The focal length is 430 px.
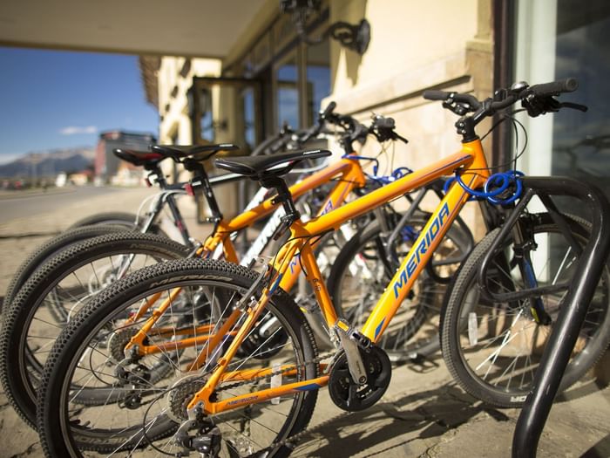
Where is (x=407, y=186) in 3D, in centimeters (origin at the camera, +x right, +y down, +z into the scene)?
(43, -18, 179)

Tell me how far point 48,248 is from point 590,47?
10.2 feet

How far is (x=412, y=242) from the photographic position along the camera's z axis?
255cm

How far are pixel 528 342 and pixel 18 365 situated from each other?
254 centimetres

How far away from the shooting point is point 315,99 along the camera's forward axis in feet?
18.1

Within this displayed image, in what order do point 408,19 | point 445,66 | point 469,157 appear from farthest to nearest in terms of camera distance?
point 408,19 → point 445,66 → point 469,157

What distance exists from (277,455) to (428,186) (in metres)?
1.53

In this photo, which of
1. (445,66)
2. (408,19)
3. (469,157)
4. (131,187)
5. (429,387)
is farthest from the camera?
(131,187)

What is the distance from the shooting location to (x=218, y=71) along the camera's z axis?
959 centimetres

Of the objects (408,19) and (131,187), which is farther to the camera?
(131,187)

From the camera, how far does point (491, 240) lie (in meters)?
1.89

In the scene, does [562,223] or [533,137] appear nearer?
[562,223]

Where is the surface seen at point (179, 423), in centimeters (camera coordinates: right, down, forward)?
(-45, 69, 153)

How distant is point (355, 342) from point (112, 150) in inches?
68.8

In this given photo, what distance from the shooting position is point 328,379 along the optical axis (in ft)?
5.34

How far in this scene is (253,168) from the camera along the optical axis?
4.90ft

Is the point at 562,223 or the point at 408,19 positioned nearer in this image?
the point at 562,223

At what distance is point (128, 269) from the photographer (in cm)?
220

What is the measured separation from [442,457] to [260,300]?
39.4 inches

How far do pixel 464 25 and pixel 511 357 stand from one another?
81.1 inches

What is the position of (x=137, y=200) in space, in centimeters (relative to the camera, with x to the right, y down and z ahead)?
(-647, -111, 1658)

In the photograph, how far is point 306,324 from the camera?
1.62 metres

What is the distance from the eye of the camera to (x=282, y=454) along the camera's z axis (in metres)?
1.62
